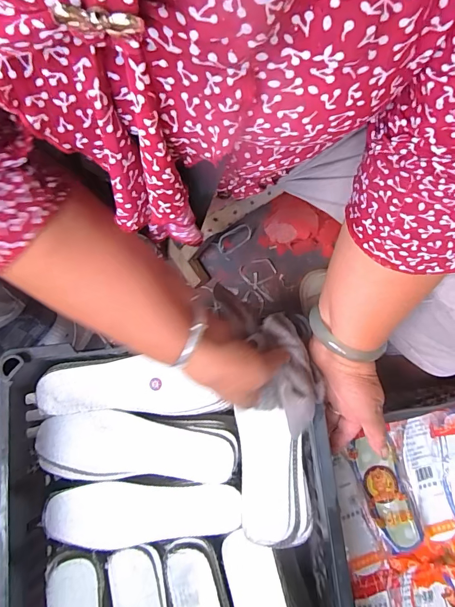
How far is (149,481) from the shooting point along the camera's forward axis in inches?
18.23

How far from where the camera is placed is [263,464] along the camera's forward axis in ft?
1.440

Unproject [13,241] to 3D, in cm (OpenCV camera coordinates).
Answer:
(-13.6, -3.9, 24.3)

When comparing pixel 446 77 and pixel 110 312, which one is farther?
pixel 110 312

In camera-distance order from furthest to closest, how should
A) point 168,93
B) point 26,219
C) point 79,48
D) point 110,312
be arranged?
point 110,312 > point 26,219 > point 168,93 > point 79,48

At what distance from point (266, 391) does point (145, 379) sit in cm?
16.4

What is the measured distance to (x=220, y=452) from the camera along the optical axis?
44.6cm

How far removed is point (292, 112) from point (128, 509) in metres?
0.452

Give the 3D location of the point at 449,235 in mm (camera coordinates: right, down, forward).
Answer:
(145, -45, 250)

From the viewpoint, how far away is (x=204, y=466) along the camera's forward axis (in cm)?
44.8

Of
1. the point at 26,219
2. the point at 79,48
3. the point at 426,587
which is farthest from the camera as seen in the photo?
the point at 426,587

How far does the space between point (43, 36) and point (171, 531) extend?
0.470m

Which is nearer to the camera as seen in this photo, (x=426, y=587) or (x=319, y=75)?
(x=319, y=75)

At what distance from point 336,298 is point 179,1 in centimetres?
24.7

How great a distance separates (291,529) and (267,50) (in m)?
0.442

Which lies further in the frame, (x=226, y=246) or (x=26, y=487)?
(x=226, y=246)

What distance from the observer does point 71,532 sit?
44.0 centimetres

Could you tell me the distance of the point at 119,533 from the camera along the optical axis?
0.444 meters

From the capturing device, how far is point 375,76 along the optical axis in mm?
173

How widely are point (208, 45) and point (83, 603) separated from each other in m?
0.538

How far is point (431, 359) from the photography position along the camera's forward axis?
0.432 meters

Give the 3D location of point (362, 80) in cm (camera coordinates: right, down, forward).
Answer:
(6.1, -10.0, 17.3)

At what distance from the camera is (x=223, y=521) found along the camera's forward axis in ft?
1.416
